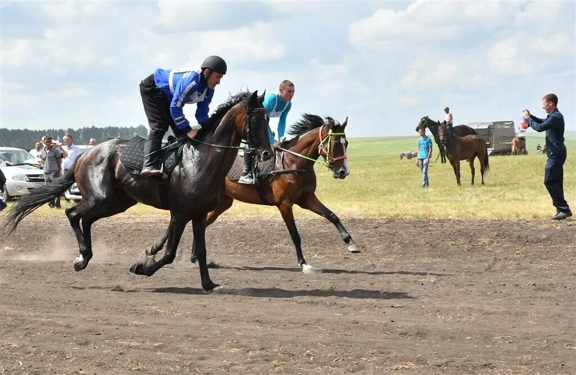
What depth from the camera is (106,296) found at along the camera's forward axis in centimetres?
900

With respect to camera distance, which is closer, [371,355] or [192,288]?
[371,355]

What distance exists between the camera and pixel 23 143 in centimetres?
4903

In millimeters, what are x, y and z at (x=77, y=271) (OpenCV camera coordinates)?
(-3021, 1213, 10992)

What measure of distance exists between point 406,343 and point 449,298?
226 centimetres

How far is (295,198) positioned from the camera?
11.0m

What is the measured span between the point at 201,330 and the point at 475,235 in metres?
6.98

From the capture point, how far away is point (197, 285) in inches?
392

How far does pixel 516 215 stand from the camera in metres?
14.6

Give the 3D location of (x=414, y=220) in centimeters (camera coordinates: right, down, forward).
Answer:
(236, 62, 1426)

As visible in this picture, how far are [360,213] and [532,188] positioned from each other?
936 centimetres

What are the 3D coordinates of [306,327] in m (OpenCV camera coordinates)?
(0.17, 1.30, 7.07)

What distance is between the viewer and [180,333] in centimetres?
683

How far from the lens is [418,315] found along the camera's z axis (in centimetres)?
764

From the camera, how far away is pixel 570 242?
11914 mm

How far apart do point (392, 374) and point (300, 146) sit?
5.88 metres

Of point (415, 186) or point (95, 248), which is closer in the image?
point (95, 248)

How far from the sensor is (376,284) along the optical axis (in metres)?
9.84

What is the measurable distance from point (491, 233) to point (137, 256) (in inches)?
236

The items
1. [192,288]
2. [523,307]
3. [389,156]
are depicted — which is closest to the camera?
[523,307]

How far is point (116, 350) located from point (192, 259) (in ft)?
17.2

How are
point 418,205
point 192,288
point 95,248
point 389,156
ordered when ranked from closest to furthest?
1. point 192,288
2. point 95,248
3. point 418,205
4. point 389,156

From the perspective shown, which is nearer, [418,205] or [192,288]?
[192,288]
